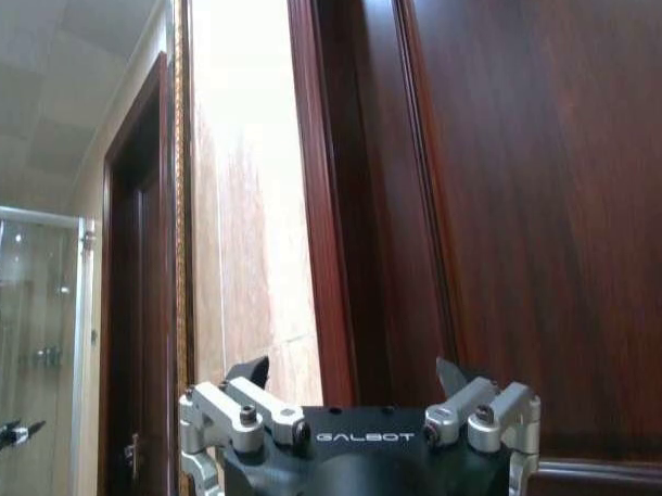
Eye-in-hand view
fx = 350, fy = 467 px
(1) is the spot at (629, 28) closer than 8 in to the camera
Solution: No
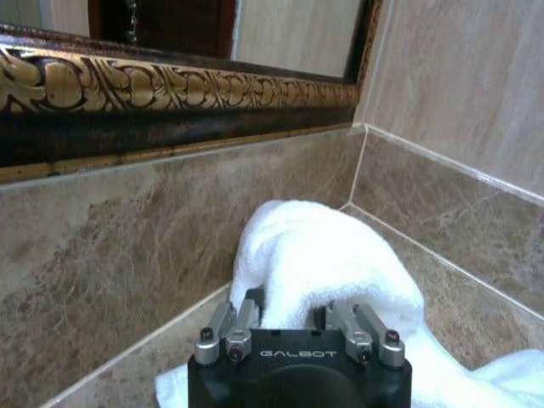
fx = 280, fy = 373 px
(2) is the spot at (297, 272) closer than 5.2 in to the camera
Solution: No
